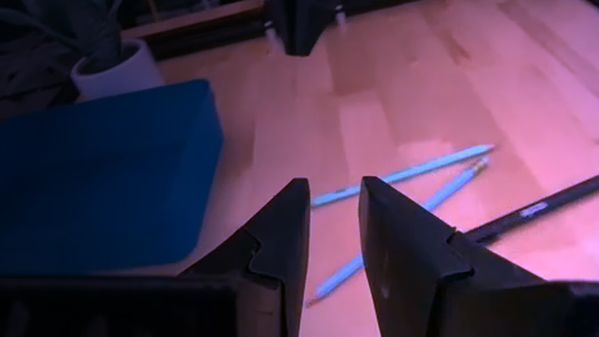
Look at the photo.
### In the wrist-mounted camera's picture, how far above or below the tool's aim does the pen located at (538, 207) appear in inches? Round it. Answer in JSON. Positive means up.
{"up_in": -4}

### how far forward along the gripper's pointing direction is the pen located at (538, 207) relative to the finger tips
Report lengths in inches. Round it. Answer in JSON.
{"answer_in": 6}

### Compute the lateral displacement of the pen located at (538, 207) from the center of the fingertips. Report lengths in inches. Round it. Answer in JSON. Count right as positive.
{"right_in": 6}

